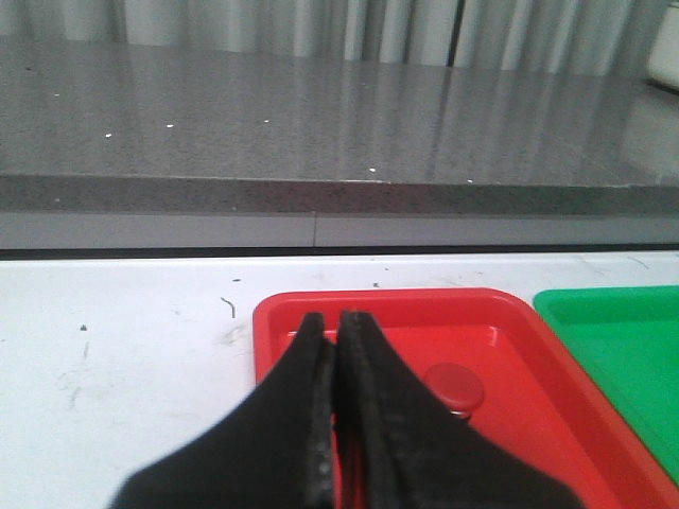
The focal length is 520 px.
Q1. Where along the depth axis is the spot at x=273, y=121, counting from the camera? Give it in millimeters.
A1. 729

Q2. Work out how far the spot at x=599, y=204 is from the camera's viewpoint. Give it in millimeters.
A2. 633

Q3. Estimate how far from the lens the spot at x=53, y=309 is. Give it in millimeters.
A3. 480

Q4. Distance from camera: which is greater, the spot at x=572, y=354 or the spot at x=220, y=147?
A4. spot at x=220, y=147

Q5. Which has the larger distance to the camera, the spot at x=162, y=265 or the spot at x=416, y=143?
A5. spot at x=416, y=143

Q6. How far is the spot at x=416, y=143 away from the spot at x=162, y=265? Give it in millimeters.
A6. 361

